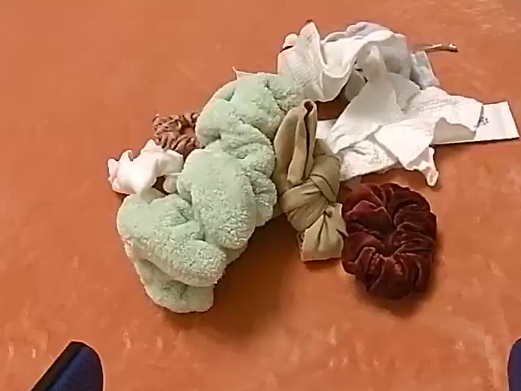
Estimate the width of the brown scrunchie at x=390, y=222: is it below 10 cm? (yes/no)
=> Yes.
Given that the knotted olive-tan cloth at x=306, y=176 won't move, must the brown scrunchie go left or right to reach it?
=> Left.
